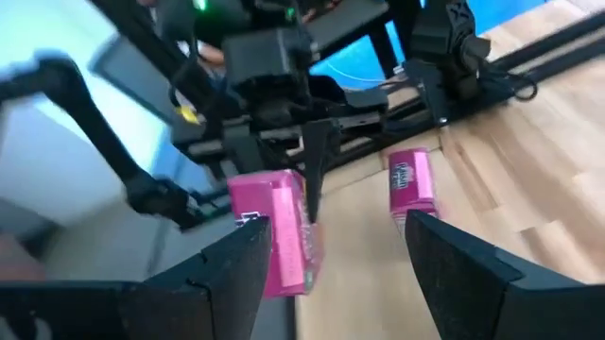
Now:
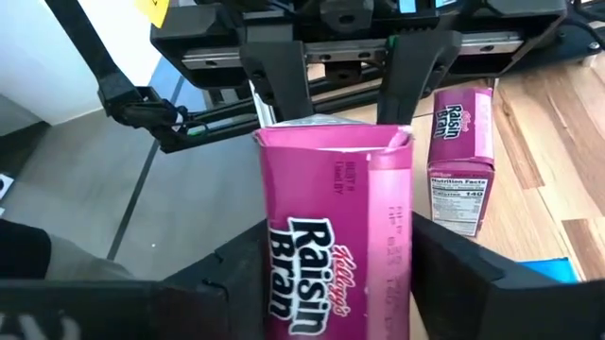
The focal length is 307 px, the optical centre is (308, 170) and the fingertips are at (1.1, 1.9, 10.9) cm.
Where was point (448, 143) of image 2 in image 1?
[401, 191]
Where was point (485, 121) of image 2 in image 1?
[424, 171]
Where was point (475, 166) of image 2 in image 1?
[421, 205]
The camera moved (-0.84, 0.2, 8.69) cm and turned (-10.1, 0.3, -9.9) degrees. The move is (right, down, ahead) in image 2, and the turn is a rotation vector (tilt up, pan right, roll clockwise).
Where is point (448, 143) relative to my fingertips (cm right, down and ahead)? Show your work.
In image 1: (401, 191)
Lens distortion: small
Without the rotation = (401, 191) rotated by (10.1, -0.3, 9.9) degrees = (399, 153)
Disparity in x = 399 − 448 = -49 px
Pixels from centre = 399 − 308 = 91 px
Depth = (focal length × move right − pixels from centre × move ahead) / disparity = (307 × (-0.84) − 91 × 8.69) / (-49) = (-257.88 − 790.79) / (-49) = -1048.67 / (-49) = 21.4 cm
Right of the camera = (x − centre x) × depth / focal length = (448 − 308) × 21.4 / 307 = 9.8 cm
Down from the camera = (y − centre y) × depth / focal length = (143 − 170) × 21.4 / 307 = -1.9 cm
Offset = (right, down, depth) − fingertips = (9.8, -1.9, 21.4) − (1.1, 1.9, 10.9) = (8.7, -3.8, 10.5) cm
Between the fingers? no
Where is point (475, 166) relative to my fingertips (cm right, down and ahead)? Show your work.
In image 1: (421, 205)
Lens distortion: small
Without the rotation = (421, 205) rotated by (10.1, -0.3, 9.9) degrees = (415, 170)
Disparity in x = 415 − 475 = -60 px
Pixels from centre = 415 − 308 = 107 px
Depth = (focal length × move right − pixels from centre × move ahead) / disparity = (307 × (-0.84) − 107 × 8.69) / (-60) = (-257.88 − 929.83) / (-60) = -1187.71 / (-60) = 19.8 cm
Right of the camera = (x − centre x) × depth / focal length = (475 − 308) × 19.8 / 307 = 10.8 cm
Down from the camera = (y − centre y) × depth / focal length = (166 − 170) × 19.8 / 307 = -0.3 cm
Offset = (right, down, depth) − fingertips = (10.8, -0.3, 19.8) − (1.1, 1.9, 10.9) = (9.7, -2.2, 8.9) cm
Between the fingers? no
